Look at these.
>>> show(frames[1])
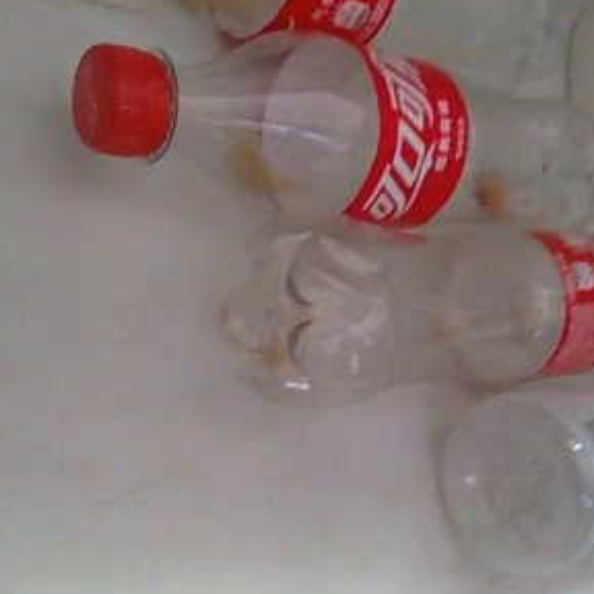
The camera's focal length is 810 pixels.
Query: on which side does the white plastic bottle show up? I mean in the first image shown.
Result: right
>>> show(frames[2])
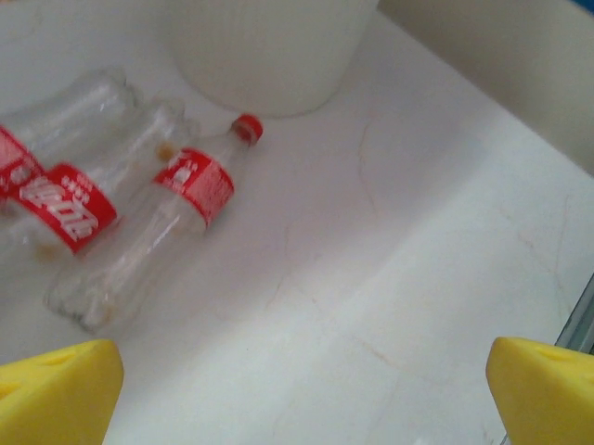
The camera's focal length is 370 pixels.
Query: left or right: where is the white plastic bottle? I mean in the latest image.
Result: left
